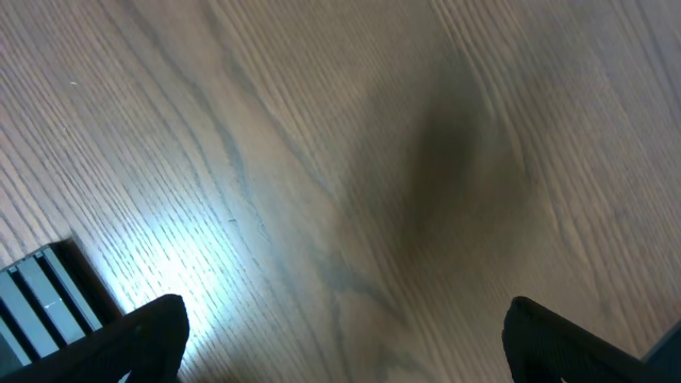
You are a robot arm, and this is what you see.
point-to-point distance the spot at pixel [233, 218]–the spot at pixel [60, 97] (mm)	173
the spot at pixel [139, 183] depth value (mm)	290
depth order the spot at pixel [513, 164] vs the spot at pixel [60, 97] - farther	spot at pixel [513, 164]
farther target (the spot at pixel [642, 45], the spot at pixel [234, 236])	spot at pixel [642, 45]
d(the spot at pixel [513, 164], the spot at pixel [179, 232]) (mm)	322
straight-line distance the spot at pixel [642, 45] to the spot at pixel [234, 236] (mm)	474
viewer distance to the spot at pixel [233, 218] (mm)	302
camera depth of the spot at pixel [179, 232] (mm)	294
